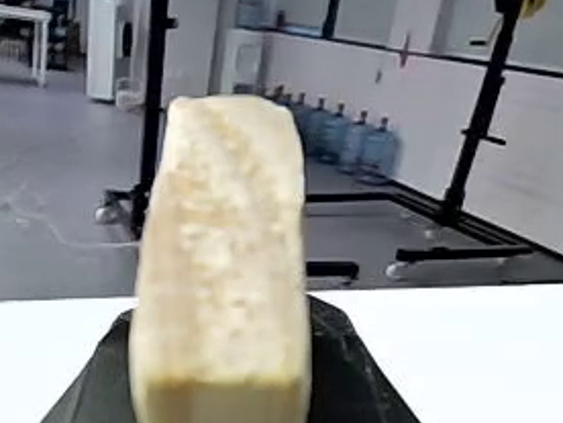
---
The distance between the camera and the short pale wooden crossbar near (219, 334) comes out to 5.5 cm.
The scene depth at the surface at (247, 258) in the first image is 6.0 cm.
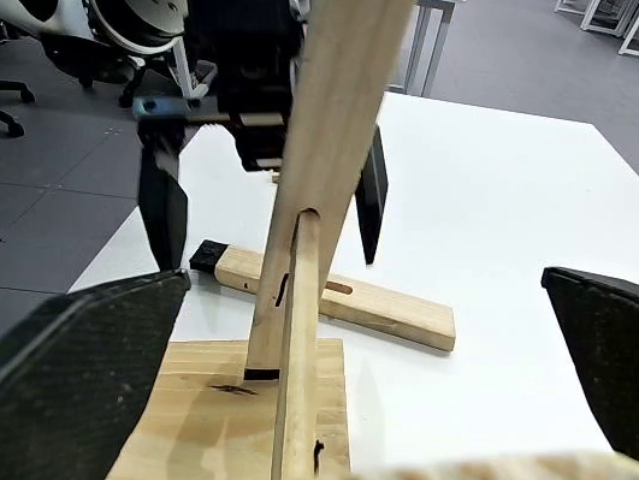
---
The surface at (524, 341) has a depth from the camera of 31.7 cm.
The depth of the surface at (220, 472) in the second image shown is 21.0 cm.
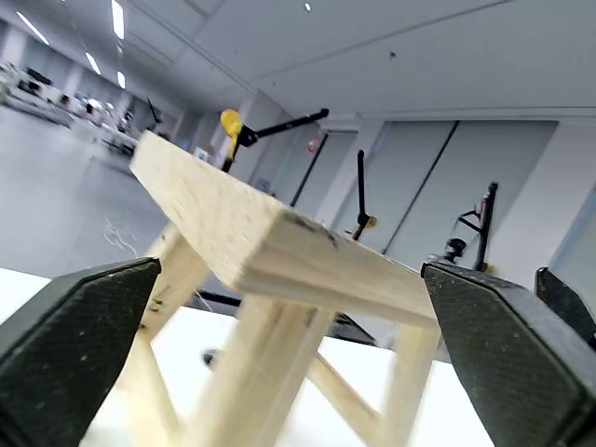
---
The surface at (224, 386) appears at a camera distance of 11.6 cm.
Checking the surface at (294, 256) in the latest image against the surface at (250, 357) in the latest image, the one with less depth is the surface at (294, 256) in the latest image.
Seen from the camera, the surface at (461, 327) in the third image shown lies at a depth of 7.8 cm.
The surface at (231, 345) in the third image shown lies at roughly 12.2 cm from the camera.
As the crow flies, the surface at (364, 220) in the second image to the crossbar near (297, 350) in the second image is 9.5 cm.
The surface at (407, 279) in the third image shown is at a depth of 13.3 cm.
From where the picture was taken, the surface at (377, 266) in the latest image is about 11.5 cm away.
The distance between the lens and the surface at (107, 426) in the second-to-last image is 6.9 cm.
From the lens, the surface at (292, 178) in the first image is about 6.9 cm away.
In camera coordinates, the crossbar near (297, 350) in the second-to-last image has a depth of 11.6 cm.
